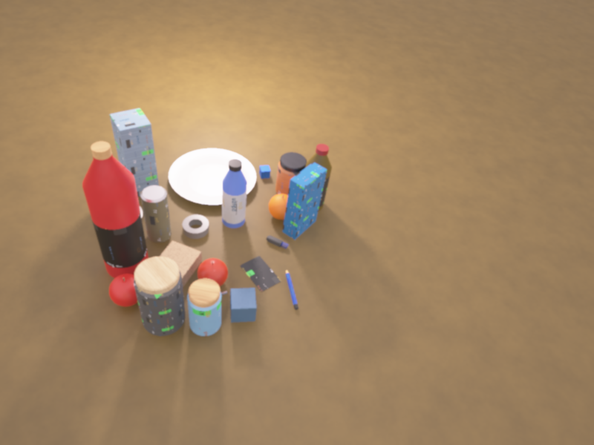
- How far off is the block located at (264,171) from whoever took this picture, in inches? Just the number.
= 47.4
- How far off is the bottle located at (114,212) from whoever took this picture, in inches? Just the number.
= 31.5
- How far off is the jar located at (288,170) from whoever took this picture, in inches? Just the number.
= 43.5
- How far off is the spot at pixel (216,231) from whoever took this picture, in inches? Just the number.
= 41.9
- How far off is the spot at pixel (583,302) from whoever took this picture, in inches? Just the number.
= 41.4
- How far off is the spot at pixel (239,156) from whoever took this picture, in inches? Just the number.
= 48.9
